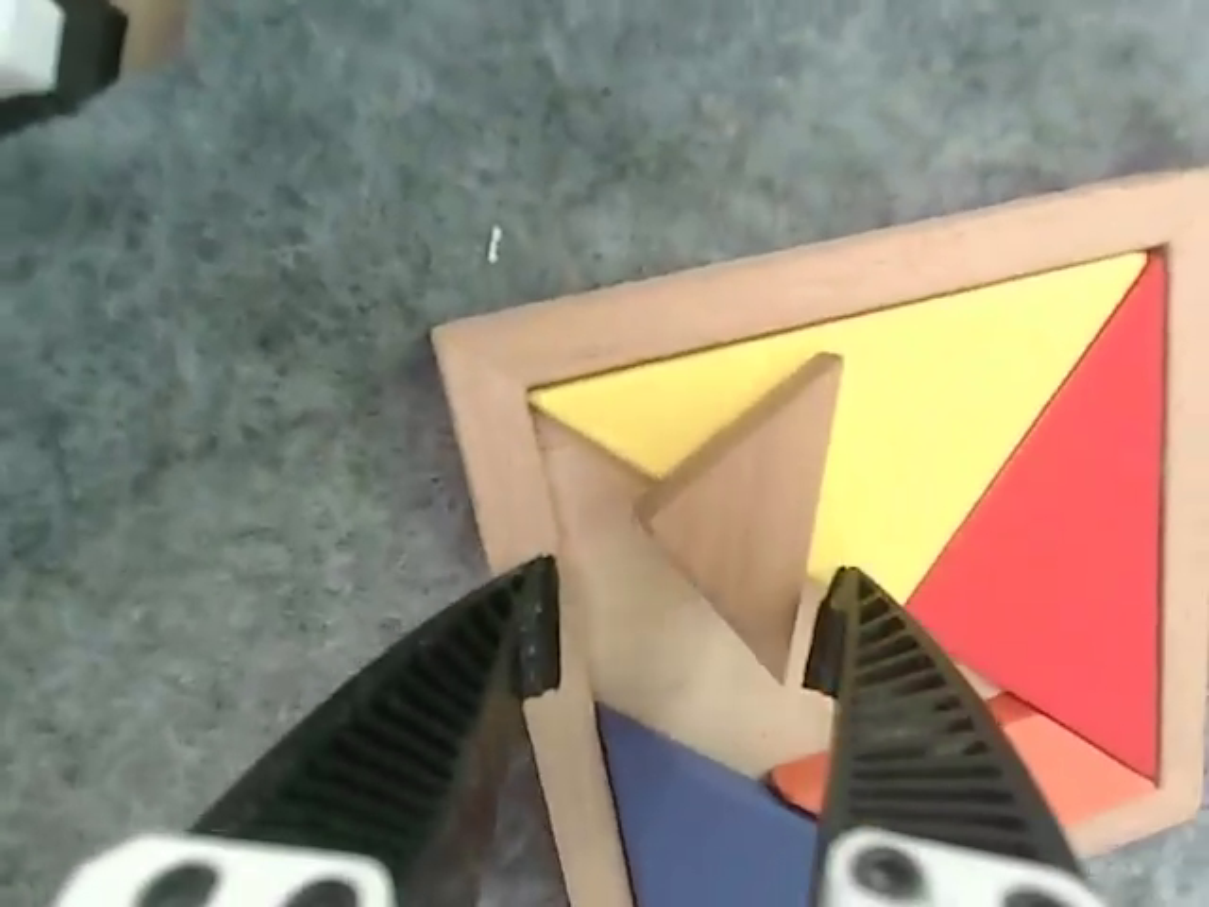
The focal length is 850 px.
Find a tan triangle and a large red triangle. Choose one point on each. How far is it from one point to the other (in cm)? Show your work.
Tan triangle: at (728, 514), depth ≈ 12.7 cm
Large red triangle: at (1039, 596), depth ≈ 15.0 cm
Gap in the image plane ≈ 6.0 cm
Depth gap = 15.0 - 12.7 = 2.3 cm
Total distance = √(gap in the image plane² + depth gap²) = √(6.0² + 2.3²) = 6.4 cm
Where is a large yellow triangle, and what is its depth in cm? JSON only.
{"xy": [951, 376], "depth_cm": 13.5}
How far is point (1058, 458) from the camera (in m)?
0.144
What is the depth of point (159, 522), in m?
0.119
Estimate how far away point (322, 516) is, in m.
0.125
